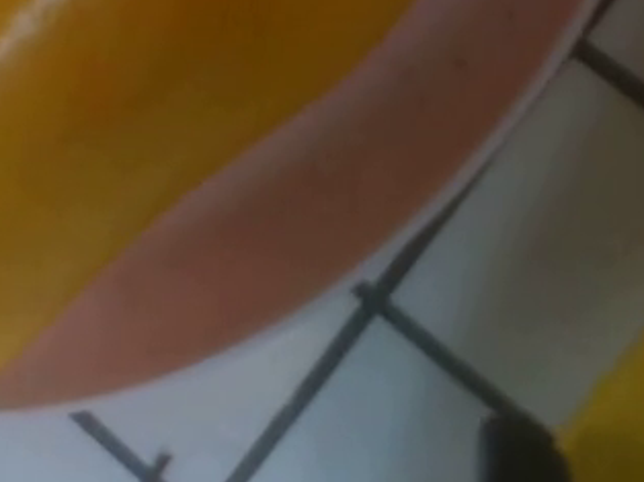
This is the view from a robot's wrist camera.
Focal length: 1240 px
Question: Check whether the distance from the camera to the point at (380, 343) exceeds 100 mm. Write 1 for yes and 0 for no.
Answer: 1

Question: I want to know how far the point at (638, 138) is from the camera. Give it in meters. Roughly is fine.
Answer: 0.16 m from the camera.

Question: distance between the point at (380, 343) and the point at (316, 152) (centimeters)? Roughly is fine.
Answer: It's about 3 cm.

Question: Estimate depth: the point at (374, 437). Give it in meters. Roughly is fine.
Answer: The camera is 0.17 m from the point at (374, 437).

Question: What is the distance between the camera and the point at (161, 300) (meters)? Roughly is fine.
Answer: The point at (161, 300) sits about 0.18 m away.

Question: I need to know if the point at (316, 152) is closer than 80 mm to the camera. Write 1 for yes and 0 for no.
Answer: 0

